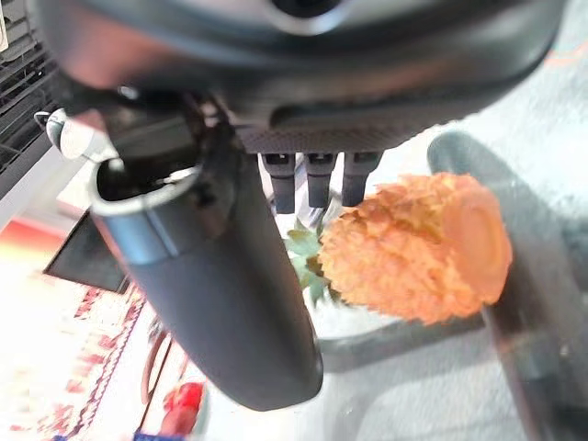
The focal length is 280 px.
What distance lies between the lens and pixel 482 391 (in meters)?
0.17

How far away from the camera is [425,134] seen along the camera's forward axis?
28.0 centimetres

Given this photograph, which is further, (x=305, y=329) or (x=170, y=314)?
(x=305, y=329)

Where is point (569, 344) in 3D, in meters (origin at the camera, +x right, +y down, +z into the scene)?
(0.128, 0.055, 0.129)

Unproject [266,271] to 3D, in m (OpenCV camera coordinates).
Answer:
(-0.007, 0.010, 0.067)

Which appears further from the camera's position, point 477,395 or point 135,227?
point 477,395

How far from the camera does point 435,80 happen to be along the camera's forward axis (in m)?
0.05

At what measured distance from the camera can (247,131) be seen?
0.07m

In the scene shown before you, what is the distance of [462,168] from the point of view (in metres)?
0.22

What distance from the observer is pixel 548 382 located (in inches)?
5.24

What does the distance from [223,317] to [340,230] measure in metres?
0.10

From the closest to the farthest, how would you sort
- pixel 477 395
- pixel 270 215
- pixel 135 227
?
1. pixel 135 227
2. pixel 270 215
3. pixel 477 395

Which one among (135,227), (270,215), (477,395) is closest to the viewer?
(135,227)

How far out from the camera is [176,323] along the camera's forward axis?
63 millimetres

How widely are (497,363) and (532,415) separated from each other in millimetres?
30

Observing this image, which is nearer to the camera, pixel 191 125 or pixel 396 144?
pixel 191 125

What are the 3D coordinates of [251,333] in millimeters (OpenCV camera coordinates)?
(-11, 27, 70)

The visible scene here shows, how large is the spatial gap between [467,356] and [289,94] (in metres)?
0.20

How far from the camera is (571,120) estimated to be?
0.511ft

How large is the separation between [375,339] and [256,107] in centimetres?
25.3

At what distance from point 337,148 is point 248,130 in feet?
0.09

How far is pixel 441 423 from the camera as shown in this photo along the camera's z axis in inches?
7.18

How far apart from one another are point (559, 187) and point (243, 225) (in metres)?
0.18
